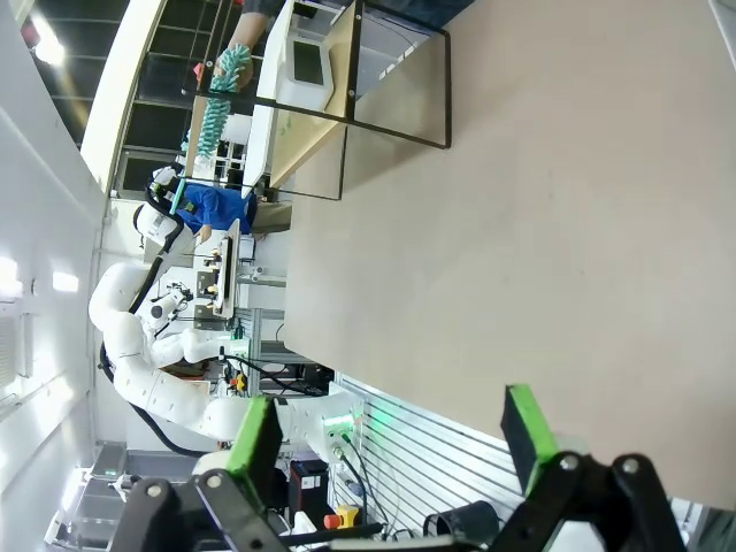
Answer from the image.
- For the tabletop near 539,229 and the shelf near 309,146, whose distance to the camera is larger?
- The shelf
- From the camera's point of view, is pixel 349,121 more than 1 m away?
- No
